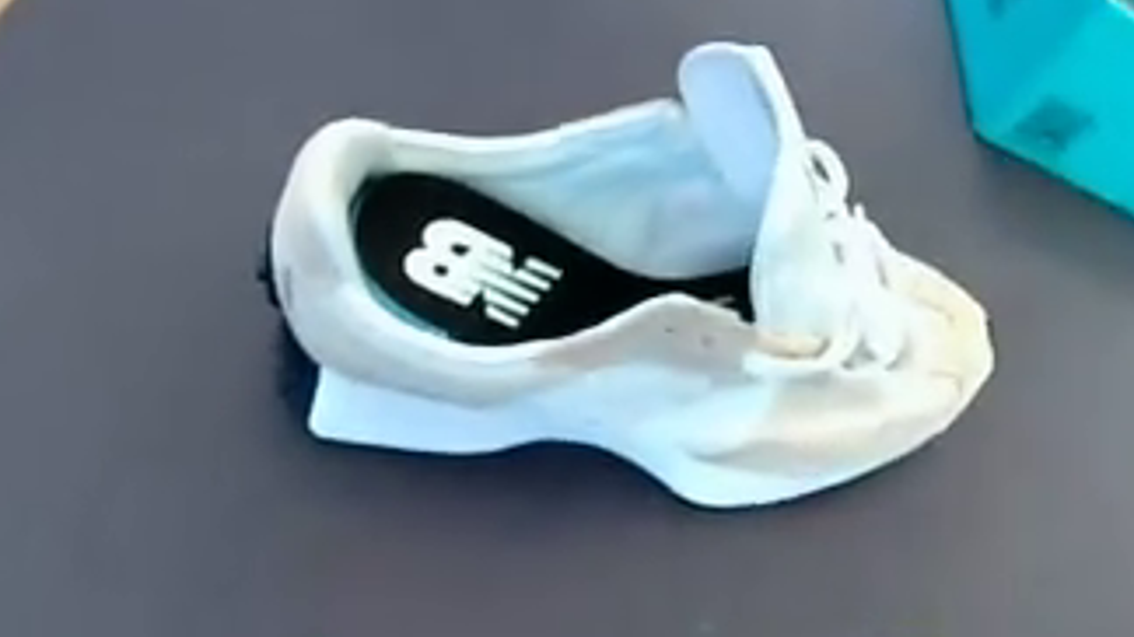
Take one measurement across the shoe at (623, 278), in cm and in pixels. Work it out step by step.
Real size ≈ 13.5 cm
Opposite edges: (591, 119), (666, 483)
Size in the image = √((666 - 591)² + (483 - 119)²) = 372 px
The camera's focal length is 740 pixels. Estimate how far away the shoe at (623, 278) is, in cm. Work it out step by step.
Distance = focal length × real size / size in the image = 740 × 13.5 / 372 = 26.9 cm
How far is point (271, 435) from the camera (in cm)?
27.1
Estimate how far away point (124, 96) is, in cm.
30.5
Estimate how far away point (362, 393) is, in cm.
25.4
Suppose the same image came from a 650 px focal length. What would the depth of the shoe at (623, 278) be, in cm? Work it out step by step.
Distance = focal length × real size / size in the image = 650 × 13.5 / 372 = 23.6 cm
